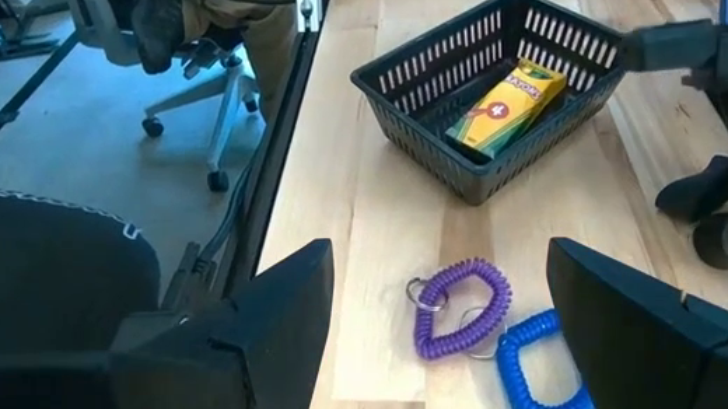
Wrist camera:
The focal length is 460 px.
1. Lateral offset, tool tip to the yellow Crayola packet at pixel (514, 101)? I need it in millimetres.
right: 61
2. how far ahead of the gripper tips is the black basket at pixel (427, 80) along its axis
I need it in millimetres. Number only.
226
3. How far forward, along the gripper's axis, is the yellow Crayola packet at pixel (514, 101) from the tips of the jaws? I need it in millimetres. Number only.
208
4. How far is the black basket at pixel (427, 80) from the tool's pointing line, up or down, in the wrist camera image? I need it in millimetres.
up: 6
